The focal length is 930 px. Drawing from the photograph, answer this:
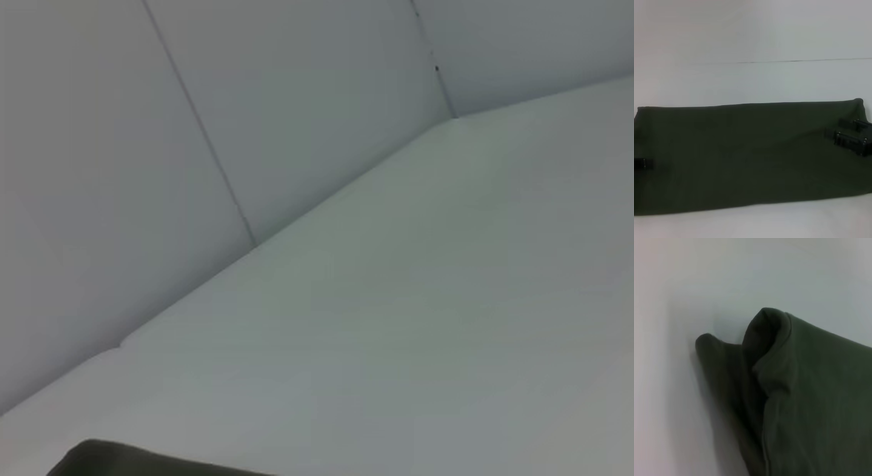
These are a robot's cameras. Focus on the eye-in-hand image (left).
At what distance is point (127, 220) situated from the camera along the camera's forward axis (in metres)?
0.99

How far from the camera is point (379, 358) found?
62.5 centimetres

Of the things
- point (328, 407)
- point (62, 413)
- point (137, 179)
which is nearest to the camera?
point (328, 407)

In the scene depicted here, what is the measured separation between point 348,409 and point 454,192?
42.1 cm

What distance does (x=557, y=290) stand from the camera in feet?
2.01

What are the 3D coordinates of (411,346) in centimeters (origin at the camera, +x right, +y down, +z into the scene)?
(6.3, 7.2, 62.3)

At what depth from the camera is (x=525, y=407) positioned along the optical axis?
1.593 feet

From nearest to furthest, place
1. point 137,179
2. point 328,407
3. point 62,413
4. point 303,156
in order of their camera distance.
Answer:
1. point 328,407
2. point 62,413
3. point 137,179
4. point 303,156

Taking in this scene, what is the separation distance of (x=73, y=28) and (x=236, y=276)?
0.30 metres

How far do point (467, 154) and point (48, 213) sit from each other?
1.542 feet

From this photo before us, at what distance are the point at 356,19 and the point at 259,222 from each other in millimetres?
316

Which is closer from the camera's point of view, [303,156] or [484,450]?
[484,450]

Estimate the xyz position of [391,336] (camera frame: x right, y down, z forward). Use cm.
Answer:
(5.3, 6.9, 65.5)

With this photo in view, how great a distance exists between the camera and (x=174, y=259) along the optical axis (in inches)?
40.39

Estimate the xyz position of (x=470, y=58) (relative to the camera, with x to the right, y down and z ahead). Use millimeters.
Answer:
(205, -241, 1253)

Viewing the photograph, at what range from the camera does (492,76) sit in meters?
1.24

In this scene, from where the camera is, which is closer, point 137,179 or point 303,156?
point 137,179

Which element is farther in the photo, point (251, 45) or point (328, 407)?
point (251, 45)

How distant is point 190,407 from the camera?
0.69m

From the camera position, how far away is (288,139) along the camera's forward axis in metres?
1.14

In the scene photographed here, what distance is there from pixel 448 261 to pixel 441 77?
23.82 inches

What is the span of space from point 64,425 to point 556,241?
1.383 ft

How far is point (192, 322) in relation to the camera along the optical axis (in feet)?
2.93
